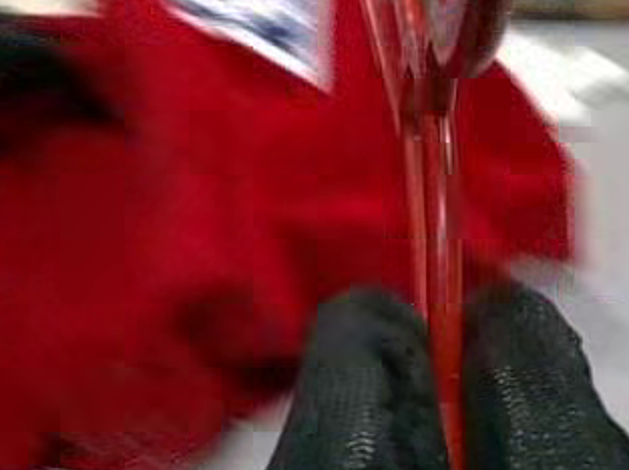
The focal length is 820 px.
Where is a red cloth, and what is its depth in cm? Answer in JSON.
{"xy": [169, 286], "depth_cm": 24.0}
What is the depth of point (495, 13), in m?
0.065
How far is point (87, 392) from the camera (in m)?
0.264
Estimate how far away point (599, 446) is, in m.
0.065
